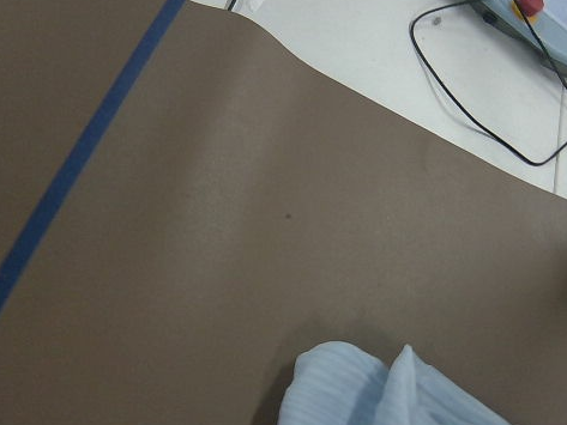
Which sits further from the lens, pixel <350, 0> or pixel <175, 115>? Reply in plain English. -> Pixel <350, 0> is further.
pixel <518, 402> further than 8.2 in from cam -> yes
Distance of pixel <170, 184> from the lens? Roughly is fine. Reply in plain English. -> It's about 13 in away.
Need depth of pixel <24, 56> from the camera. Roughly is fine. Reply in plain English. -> About 13 in from the camera.
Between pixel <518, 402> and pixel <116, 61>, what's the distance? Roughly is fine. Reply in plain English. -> That's roughly 13 in.
